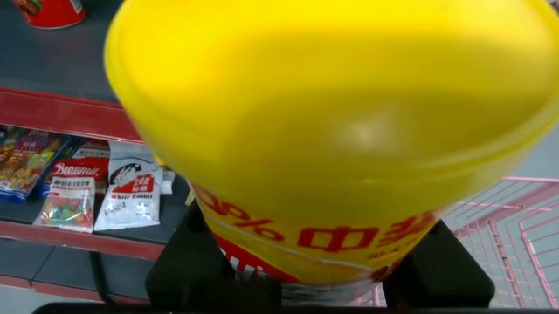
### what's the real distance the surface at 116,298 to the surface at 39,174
48.3 centimeters

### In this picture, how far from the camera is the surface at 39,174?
66.5 centimeters

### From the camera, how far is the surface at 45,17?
33.6 centimeters

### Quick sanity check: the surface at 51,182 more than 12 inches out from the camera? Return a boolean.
true

